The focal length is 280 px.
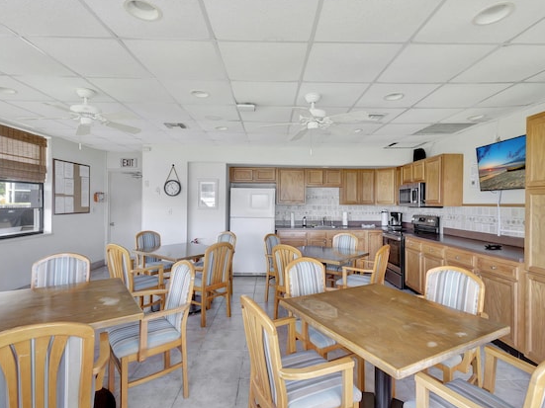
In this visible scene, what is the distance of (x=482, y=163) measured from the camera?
3625mm

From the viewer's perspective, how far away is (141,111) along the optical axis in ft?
11.1

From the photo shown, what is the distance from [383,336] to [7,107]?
14.8 ft

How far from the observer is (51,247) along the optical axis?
4.76 meters

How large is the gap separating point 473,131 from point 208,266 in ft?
13.6

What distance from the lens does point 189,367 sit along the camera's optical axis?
239 cm

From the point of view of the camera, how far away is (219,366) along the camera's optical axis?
242 centimetres

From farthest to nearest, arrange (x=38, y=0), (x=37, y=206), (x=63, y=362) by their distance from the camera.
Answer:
(x=37, y=206) → (x=38, y=0) → (x=63, y=362)

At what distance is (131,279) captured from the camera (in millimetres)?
2868

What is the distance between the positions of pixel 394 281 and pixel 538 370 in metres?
4.05

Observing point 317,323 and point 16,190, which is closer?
point 317,323

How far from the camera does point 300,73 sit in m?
2.34

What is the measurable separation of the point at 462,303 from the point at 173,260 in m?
2.84

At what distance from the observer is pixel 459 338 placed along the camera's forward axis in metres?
1.38

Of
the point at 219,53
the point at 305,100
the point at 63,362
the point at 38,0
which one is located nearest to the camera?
the point at 63,362

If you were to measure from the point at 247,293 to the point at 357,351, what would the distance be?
3.21m

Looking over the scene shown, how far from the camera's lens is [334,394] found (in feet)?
4.57

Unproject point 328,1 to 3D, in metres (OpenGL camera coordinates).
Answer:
(0.31, 1.11, -1.51)

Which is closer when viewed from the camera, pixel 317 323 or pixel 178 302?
pixel 317 323

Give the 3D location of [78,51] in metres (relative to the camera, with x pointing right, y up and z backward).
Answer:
(-1.42, 1.12, -2.05)

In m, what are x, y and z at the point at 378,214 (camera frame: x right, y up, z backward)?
(2.38, -0.24, -6.17)

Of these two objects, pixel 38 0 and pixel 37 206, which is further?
pixel 37 206

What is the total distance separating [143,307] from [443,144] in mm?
5131
